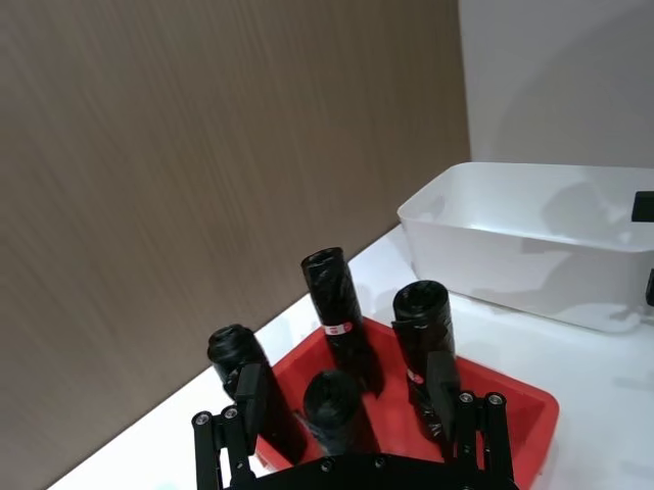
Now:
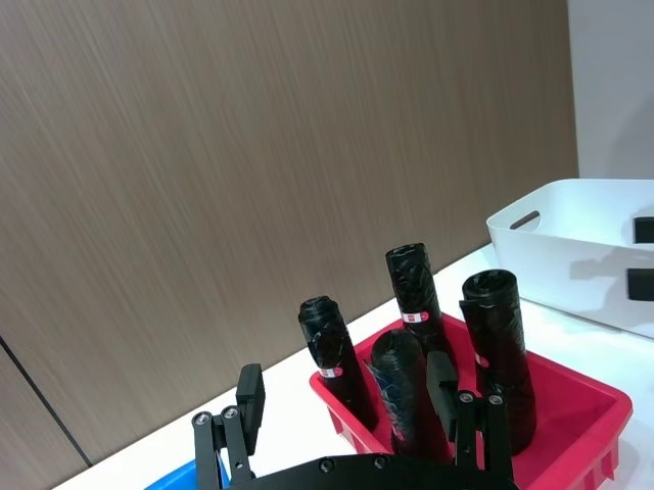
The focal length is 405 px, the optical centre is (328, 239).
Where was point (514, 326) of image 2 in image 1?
[448, 340]
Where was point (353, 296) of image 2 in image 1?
[262, 297]
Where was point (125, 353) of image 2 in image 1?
out of view
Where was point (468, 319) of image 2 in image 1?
[401, 338]
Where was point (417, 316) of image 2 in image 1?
[340, 328]
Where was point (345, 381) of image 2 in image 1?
[269, 416]
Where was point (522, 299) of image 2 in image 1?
hidden
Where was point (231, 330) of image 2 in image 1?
[122, 360]
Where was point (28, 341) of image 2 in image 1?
out of view
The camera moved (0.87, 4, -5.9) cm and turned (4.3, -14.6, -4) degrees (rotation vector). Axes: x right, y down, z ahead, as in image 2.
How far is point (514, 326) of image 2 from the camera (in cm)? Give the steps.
In image 1: (448, 340)
Lens distortion: small
Corrected for the turn = (448, 340) rotated by (-4.3, 14.6, 4) degrees = (567, 401)
Shift in y = 401 - 326 = 75 px
Pixels from centre = 401 - 239 = 162 px
Depth = (focal length * move down - pixels from centre * move ahead) / shift = (405 * 4 - 162 * (-5.9)) / 75 = (1620 - (-955.8)) / 75 = 2575.8 / 75 = 34.3 cm
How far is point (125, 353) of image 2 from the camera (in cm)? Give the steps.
In image 1: out of view, so can't triangulate
Depth: about 52.0 cm
